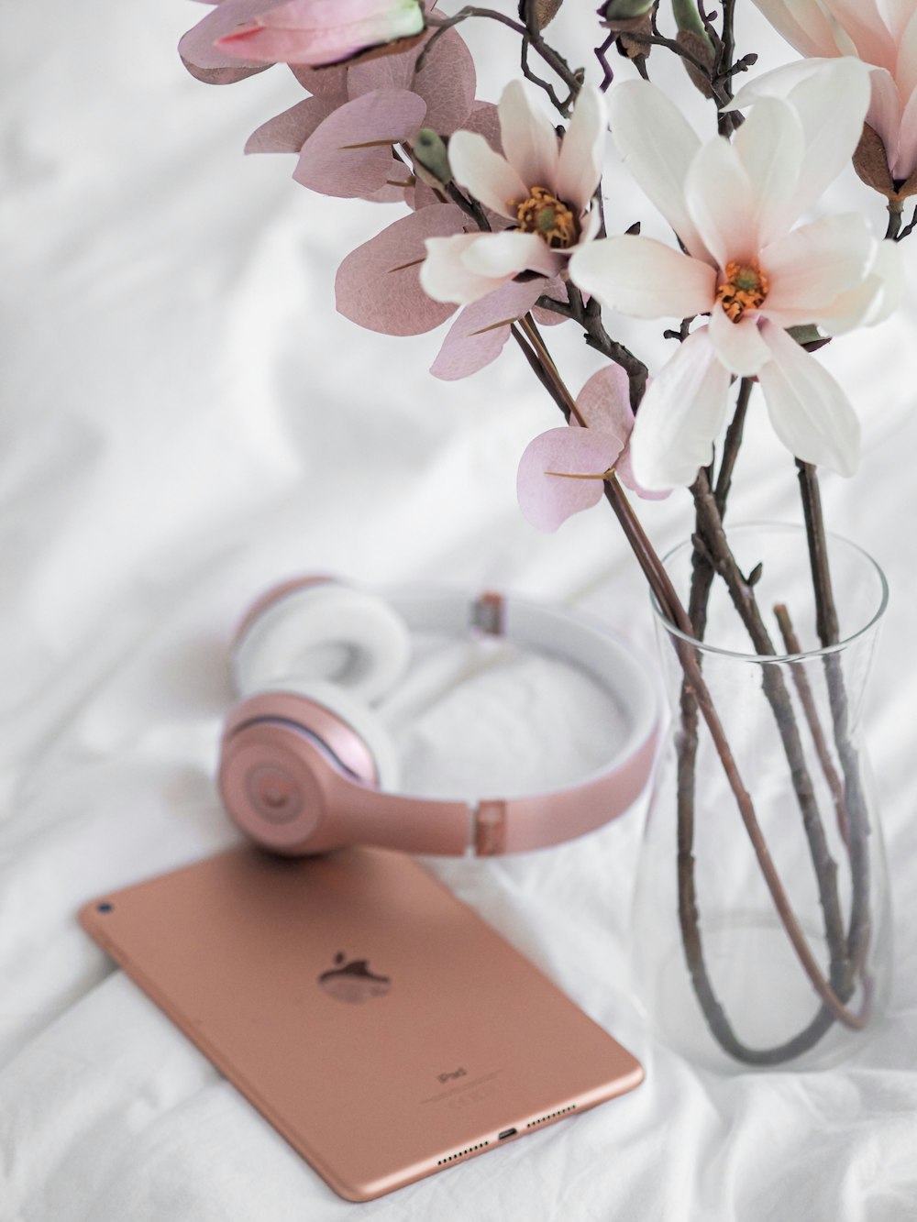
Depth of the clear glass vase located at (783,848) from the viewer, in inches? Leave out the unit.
32.5
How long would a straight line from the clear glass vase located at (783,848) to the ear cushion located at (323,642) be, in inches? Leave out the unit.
12.6
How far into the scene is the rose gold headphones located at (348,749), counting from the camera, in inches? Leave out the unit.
37.8
